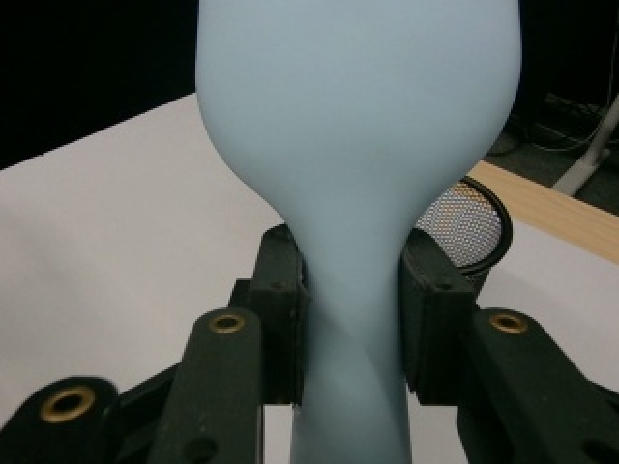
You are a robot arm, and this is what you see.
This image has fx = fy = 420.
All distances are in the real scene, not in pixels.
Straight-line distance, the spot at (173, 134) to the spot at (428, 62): 17.8 inches.
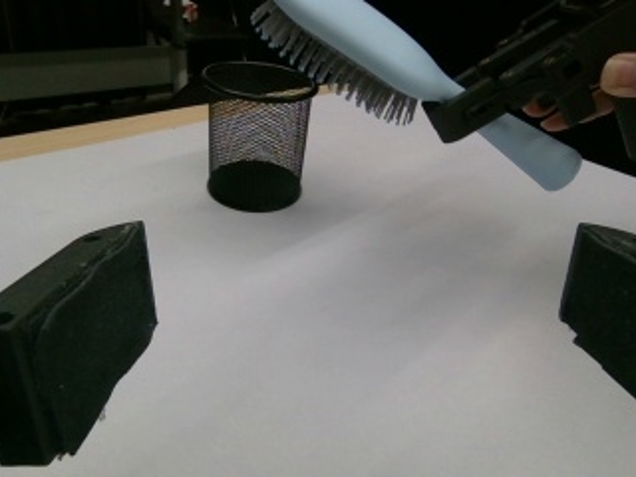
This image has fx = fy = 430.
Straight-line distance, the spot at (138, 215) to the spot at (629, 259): 13.0 inches.
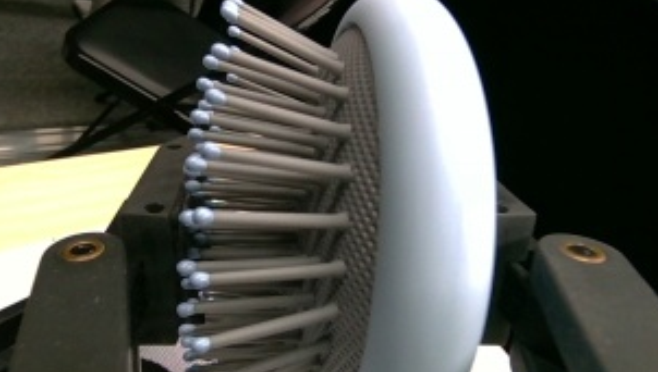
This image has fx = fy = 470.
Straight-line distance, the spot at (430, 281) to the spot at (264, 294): 1.3 inches.
